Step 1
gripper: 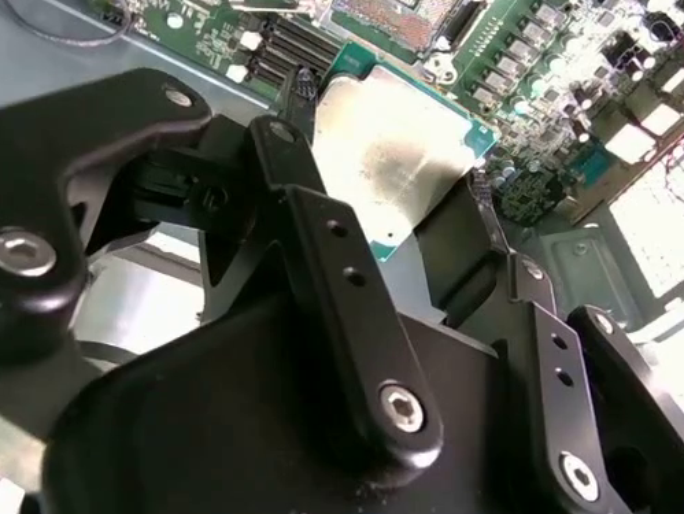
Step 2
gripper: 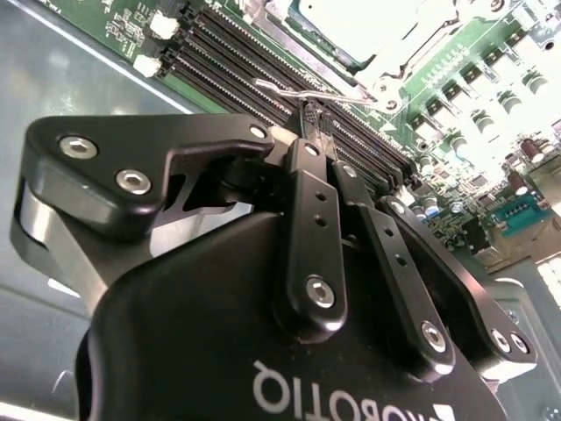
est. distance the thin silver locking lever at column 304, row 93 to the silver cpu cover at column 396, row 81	4.3 cm
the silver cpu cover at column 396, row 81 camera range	16.0 cm
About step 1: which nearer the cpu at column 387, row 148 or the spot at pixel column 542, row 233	the cpu at column 387, row 148
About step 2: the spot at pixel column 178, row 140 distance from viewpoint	9.3 cm
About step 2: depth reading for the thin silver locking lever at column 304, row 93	17.1 cm
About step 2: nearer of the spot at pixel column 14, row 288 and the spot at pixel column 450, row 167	the spot at pixel column 14, row 288
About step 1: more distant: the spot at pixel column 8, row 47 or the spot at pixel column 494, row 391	the spot at pixel column 8, row 47
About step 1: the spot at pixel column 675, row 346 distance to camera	25.7 cm
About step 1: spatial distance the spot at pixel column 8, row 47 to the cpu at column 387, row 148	19.6 cm
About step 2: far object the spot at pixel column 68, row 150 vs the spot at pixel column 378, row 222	the spot at pixel column 378, row 222
